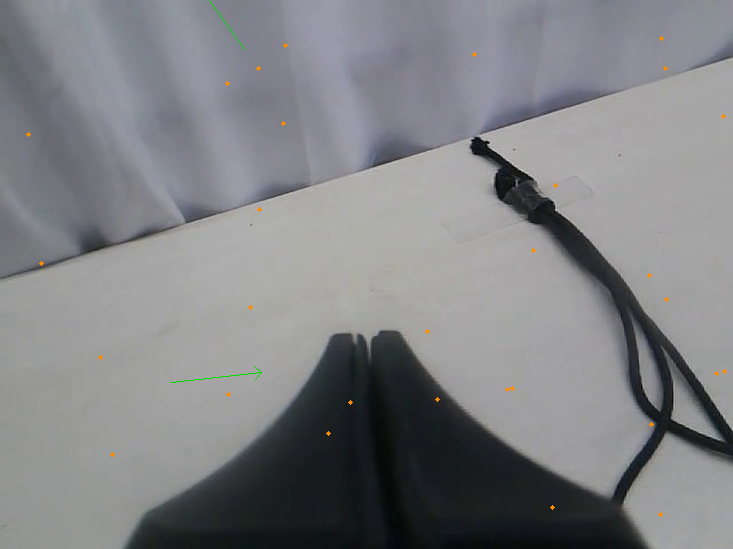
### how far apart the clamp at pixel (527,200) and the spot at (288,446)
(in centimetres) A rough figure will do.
48 centimetres

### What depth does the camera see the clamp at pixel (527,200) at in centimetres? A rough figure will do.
52 centimetres

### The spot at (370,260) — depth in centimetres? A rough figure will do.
50 centimetres

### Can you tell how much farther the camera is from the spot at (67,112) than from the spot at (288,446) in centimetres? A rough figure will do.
35 centimetres

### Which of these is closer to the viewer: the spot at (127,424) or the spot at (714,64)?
the spot at (127,424)

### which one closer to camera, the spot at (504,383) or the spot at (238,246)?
the spot at (504,383)

